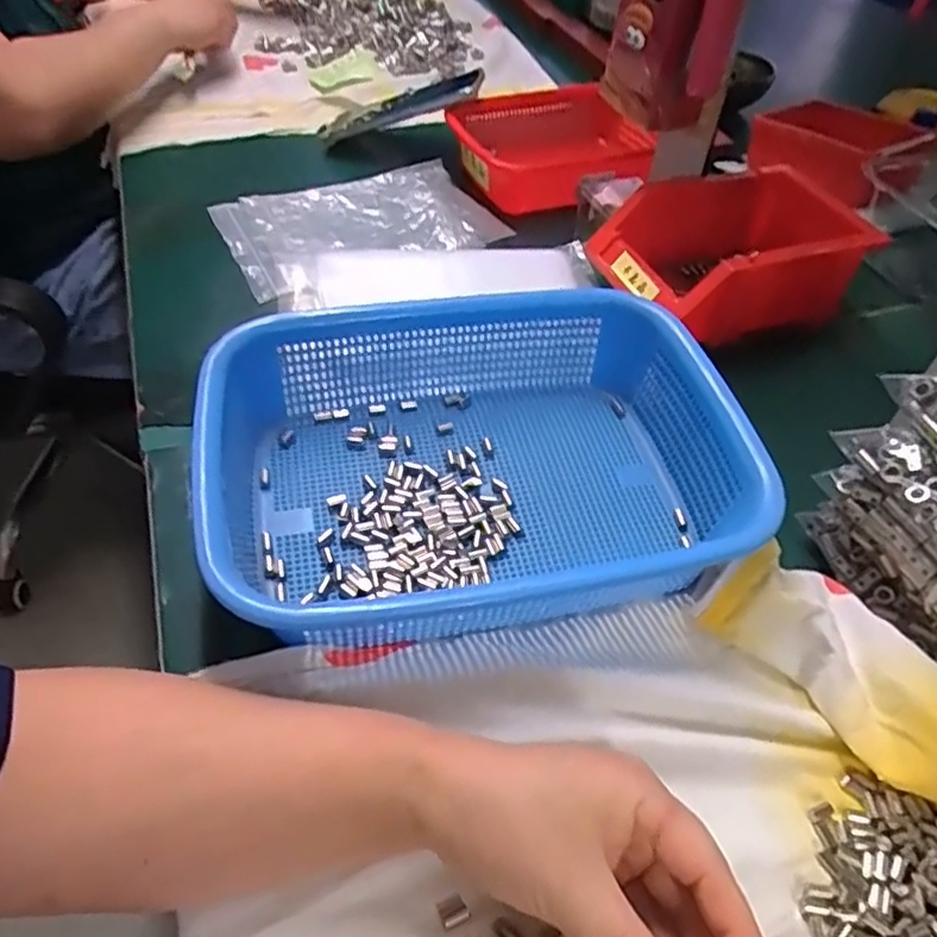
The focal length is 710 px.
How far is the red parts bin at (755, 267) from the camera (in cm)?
55.4
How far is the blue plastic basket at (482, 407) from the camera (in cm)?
39.9
